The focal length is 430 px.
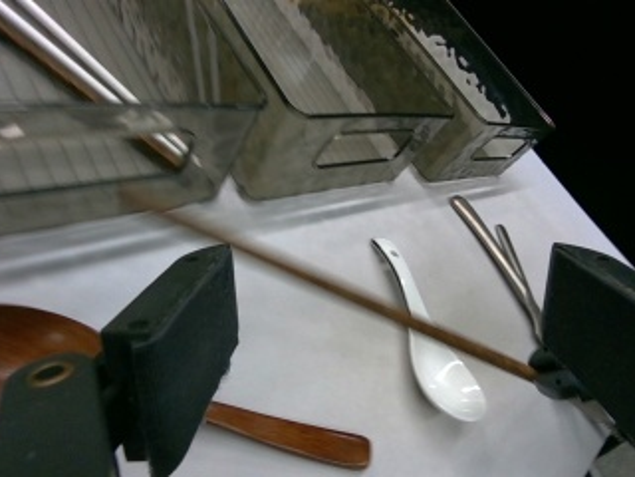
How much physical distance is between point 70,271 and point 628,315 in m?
0.211

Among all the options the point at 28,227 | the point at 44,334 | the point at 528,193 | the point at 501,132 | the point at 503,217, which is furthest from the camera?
the point at 528,193

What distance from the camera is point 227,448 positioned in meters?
0.188

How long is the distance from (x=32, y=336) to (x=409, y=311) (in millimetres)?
191

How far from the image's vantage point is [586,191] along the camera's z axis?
3.484ft

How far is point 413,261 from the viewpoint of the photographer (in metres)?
0.316

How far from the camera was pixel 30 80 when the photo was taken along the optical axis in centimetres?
25.0

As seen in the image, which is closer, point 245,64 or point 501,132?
point 245,64

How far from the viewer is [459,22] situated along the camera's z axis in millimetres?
482

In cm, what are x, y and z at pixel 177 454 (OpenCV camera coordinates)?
(-2.3, 3.6, 7.4)

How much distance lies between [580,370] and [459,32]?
0.493 metres

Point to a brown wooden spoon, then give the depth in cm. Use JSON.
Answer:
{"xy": [4, 348], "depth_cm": 16.0}

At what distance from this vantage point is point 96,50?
0.938 feet

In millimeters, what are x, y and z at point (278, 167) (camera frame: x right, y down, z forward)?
(-22, -41, 254)

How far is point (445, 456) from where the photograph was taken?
0.234 m

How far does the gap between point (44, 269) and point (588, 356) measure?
0.209 m

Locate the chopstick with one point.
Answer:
(334, 289)

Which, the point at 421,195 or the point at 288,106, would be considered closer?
the point at 288,106

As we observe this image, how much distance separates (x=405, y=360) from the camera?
0.259 metres
